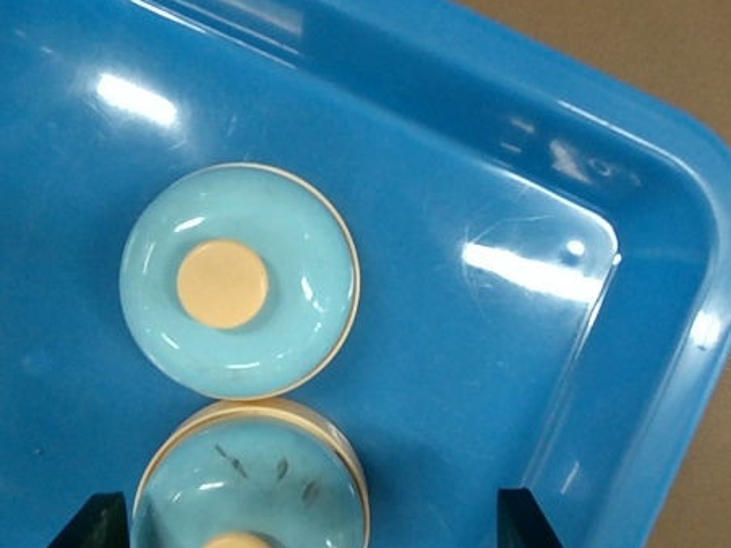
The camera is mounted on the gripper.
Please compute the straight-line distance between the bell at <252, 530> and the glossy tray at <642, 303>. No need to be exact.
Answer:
116 millimeters
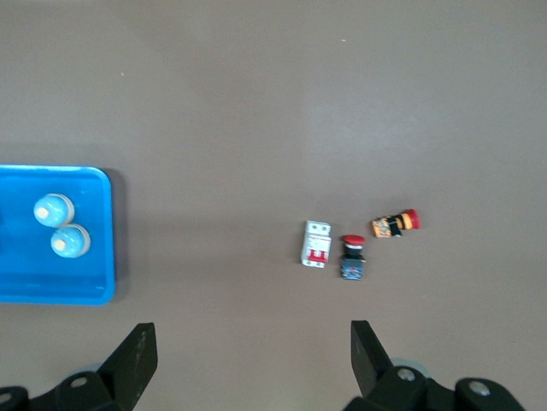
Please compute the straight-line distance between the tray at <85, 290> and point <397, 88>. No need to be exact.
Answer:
700 millimeters
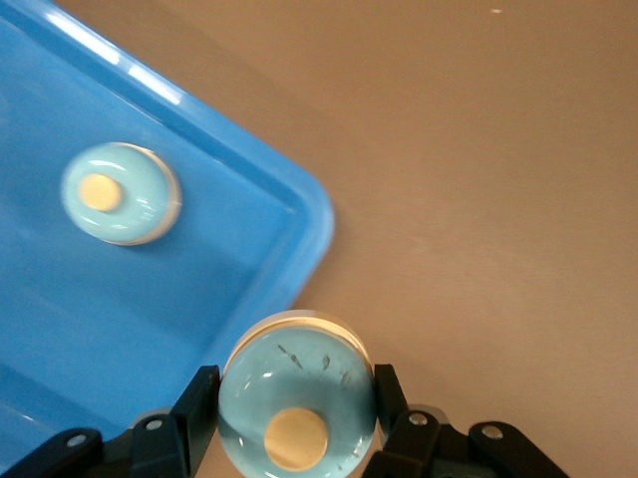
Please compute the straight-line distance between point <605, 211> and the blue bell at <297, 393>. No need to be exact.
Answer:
281 millimeters
